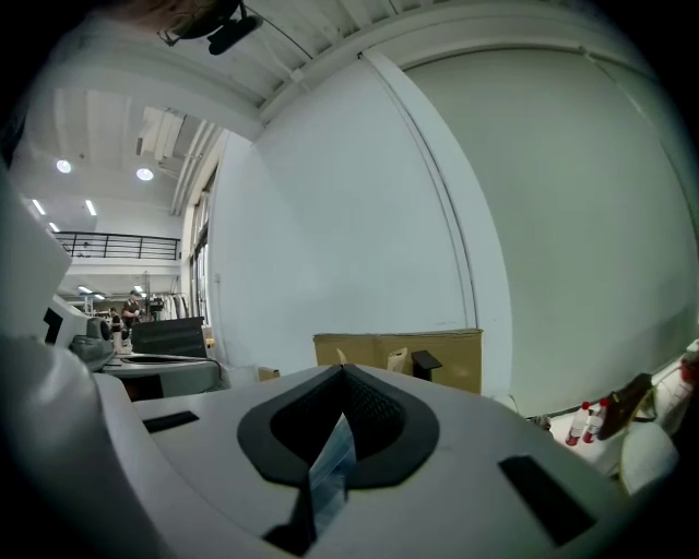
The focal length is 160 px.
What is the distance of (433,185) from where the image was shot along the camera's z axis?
460 millimetres

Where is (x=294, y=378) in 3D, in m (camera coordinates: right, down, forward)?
(-0.031, 0.054, 0.082)

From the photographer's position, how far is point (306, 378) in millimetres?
84

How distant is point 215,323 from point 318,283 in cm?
162.7

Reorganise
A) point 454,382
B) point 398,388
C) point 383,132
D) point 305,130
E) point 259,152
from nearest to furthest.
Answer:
point 398,388, point 454,382, point 383,132, point 305,130, point 259,152

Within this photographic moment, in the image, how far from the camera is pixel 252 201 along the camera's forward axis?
41.06 inches

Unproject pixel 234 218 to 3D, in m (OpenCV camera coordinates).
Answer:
(-1.011, -0.551, 1.224)

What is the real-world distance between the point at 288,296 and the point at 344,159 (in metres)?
0.70

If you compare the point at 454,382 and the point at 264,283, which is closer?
the point at 454,382

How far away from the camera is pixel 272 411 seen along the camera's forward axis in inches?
2.04

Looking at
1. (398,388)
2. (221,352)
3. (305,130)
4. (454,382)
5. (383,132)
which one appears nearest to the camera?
(398,388)

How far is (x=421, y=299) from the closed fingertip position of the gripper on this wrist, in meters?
0.44

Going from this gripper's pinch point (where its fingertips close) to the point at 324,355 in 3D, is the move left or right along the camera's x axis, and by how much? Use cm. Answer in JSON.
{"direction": "left", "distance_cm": 9.5}

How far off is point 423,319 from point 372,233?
13.23 inches

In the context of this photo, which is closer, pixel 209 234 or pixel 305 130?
pixel 305 130

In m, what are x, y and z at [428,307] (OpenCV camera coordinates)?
(0.242, 0.079, 0.472)

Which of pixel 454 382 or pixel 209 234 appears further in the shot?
pixel 209 234

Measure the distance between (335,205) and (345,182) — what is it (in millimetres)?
107

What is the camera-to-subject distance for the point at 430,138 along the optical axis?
44.9 cm

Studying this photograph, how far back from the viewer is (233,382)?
839 millimetres

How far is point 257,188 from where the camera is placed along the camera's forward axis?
102.0cm

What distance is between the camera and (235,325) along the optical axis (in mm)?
1179

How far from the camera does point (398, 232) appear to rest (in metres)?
0.52

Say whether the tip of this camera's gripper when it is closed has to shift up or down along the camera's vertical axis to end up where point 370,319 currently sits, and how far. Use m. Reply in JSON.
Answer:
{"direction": "down", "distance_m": 0.081}

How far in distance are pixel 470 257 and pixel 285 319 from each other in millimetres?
834

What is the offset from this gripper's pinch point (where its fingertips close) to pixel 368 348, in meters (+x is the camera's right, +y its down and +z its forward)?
(0.074, 0.181, 0.439)

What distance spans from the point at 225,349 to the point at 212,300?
0.58 m
